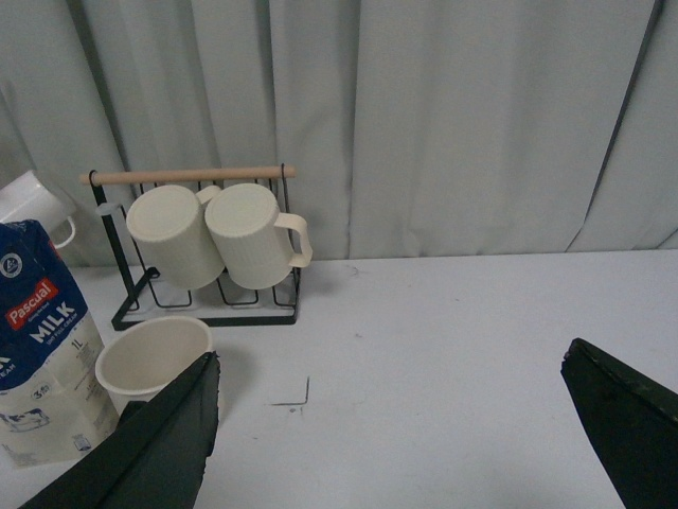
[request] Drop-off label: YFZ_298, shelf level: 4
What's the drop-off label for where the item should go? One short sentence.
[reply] The drop-off label is YFZ_298.
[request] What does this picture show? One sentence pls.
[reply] A wrist camera view of a white table with off-white mugs, a wire rack and a milk carton, with the open gripper's dark fingers in the foreground.
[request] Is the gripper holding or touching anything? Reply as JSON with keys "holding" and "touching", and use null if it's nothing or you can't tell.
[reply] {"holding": null, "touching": null}
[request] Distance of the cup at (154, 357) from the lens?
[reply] ~40.2 centimeters
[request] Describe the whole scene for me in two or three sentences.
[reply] A white tabletop stands in front of a pale grey curtain, with most of the items grouped on the left. There's a Pascual milk carton, several off-white mugs and a black wire rack with a wooden bar. Two dark gripper fingers come in from the lower left and right, and the right side of the table is clear.
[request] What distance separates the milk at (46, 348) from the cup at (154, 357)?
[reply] ~10.8 centimeters
